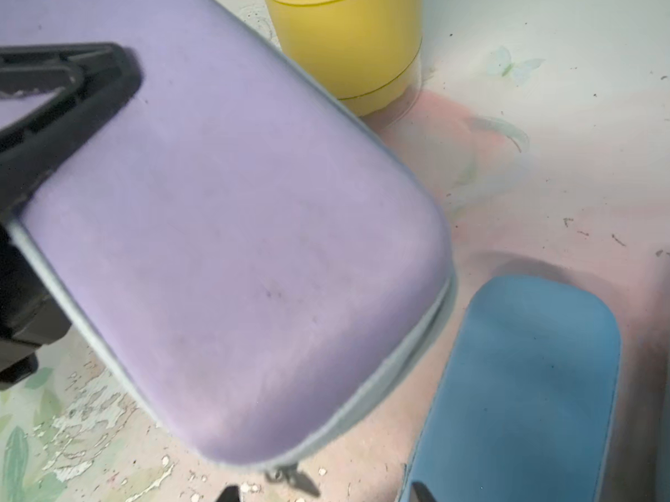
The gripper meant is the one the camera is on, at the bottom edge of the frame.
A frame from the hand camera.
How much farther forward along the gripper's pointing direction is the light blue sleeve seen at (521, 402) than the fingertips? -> 8.2cm.
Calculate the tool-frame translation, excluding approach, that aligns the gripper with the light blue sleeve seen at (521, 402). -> Right by 10.3cm / down by 4.5cm.
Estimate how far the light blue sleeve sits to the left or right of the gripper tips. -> Right by 10.3cm.
